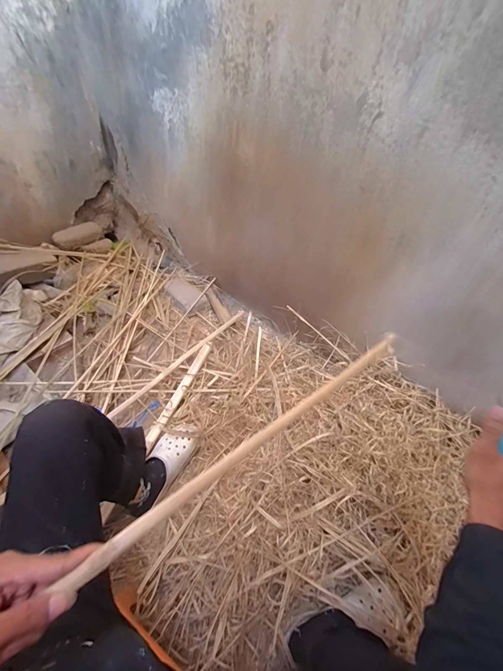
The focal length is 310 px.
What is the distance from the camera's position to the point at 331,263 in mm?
911

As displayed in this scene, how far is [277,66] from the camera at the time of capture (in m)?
0.713

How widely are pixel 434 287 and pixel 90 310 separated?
1158 mm

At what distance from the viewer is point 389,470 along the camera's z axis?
764 millimetres

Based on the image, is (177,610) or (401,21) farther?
(177,610)

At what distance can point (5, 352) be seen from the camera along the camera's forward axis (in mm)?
1009

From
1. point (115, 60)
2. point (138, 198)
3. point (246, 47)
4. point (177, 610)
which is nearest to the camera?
point (177, 610)

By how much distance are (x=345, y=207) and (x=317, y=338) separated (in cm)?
46.4

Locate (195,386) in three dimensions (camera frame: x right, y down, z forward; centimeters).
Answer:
(-18.0, 16.4, 98.6)

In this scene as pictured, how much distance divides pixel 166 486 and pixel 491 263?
91.5 cm

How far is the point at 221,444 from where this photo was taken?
883mm

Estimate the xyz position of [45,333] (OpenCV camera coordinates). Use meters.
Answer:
(-0.725, -0.008, 1.093)

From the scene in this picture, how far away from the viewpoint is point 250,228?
1072mm

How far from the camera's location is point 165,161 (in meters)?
1.176

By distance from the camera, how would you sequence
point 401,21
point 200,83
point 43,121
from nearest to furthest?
point 401,21
point 200,83
point 43,121

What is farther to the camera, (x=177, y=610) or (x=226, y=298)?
(x=226, y=298)

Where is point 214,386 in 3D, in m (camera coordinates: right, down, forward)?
(-0.120, 0.163, 1.001)

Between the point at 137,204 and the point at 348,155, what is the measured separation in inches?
42.60

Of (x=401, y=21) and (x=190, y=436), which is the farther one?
(x=190, y=436)

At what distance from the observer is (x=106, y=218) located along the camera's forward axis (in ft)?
5.153

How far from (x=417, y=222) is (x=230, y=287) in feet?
2.604

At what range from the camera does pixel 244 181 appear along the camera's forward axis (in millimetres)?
979

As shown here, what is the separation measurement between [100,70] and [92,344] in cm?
98.7
